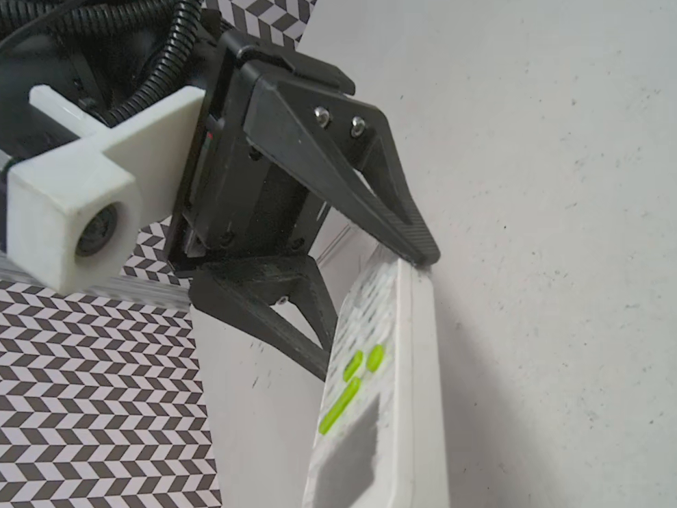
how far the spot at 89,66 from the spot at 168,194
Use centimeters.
It comes to 5.5 cm.
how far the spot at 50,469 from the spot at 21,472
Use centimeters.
It comes to 3.0 cm.
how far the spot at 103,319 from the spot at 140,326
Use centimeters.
It comes to 6.0 cm.
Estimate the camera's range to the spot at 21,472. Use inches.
It's 21.3 in away.
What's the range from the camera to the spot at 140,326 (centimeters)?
Depth: 81.3 cm.
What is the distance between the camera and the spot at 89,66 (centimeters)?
20.5 cm from the camera.
